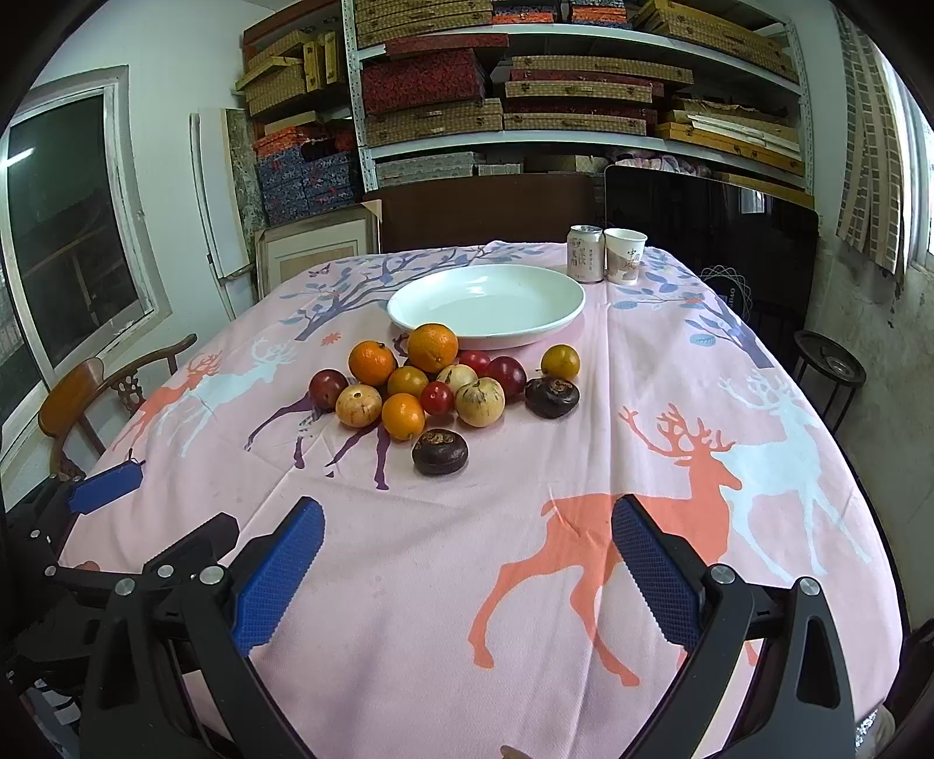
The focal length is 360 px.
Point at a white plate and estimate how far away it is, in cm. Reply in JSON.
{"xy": [494, 306], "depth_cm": 48.6}
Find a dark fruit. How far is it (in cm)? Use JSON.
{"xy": [439, 452], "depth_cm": 25.8}
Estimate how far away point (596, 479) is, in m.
0.242
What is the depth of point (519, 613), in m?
0.171
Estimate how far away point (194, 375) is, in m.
0.420
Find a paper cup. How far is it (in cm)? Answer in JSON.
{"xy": [624, 243], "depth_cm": 48.8}
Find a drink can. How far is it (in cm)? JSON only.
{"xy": [585, 241], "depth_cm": 51.4}
